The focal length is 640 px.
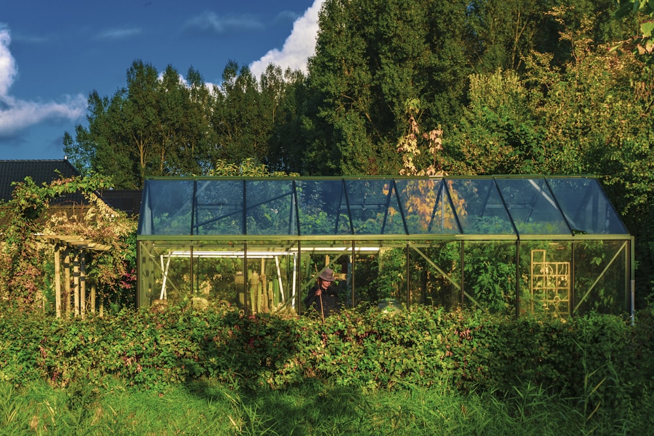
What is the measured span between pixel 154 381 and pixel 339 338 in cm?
255

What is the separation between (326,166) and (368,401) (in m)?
26.9

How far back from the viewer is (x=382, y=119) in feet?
106

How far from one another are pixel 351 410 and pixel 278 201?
555 centimetres

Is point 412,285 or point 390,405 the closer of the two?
point 390,405

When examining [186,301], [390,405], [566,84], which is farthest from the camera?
[566,84]

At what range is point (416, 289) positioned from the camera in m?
11.9

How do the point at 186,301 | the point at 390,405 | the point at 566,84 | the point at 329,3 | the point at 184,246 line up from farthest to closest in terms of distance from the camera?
the point at 329,3, the point at 566,84, the point at 184,246, the point at 186,301, the point at 390,405

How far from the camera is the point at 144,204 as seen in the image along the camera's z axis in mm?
11570

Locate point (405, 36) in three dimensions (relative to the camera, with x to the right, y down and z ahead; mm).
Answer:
(3776, -8784, 30719)

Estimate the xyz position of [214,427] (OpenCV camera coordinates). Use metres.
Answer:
(-1.20, 2.24, 6.79)

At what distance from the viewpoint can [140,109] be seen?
4734cm

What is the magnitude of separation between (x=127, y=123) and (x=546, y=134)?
120 feet

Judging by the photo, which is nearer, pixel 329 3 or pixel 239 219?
pixel 239 219

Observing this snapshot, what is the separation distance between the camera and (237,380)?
847 centimetres

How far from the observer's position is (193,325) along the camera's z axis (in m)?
8.60

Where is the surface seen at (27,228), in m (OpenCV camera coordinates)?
(-5.22, 0.18, 11.09)

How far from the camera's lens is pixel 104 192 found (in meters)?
39.0

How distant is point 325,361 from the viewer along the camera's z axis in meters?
8.42

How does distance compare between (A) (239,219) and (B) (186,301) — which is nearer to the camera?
(B) (186,301)

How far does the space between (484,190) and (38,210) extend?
27.2ft

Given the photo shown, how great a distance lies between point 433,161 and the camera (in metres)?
19.2

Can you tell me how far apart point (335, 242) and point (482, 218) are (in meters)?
2.87
